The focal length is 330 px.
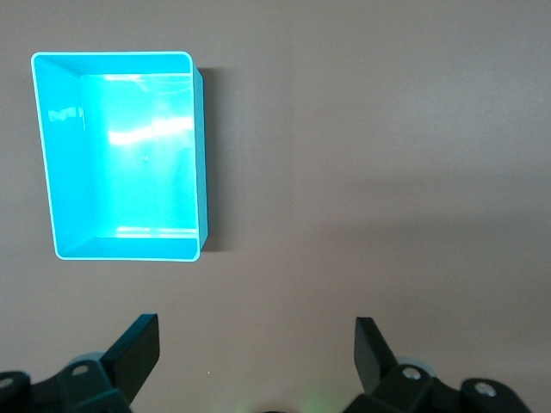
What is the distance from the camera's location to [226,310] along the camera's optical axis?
663 mm

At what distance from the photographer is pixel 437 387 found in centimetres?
10.3

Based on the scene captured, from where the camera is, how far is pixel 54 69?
20.88 inches

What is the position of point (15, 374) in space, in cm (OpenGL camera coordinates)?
(-7.8, -4.9, -9.9)

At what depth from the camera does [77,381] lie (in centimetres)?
9.9

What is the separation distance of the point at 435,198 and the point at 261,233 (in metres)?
0.328

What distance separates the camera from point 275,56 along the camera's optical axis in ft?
1.874

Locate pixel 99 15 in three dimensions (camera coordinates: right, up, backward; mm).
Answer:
(-305, 332, -565)

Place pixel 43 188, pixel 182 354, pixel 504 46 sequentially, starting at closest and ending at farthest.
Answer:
pixel 504 46, pixel 43 188, pixel 182 354

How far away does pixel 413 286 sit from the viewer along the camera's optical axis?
0.644 meters

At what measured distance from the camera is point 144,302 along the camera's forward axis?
664 mm

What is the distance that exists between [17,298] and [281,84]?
0.669 m

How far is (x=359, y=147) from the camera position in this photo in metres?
0.597

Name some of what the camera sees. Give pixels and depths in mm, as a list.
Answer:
- bin (200,155): 562 mm

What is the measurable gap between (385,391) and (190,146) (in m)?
0.568

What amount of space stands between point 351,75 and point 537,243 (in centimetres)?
47.1

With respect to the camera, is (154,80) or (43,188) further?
(43,188)

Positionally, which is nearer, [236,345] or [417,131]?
[417,131]
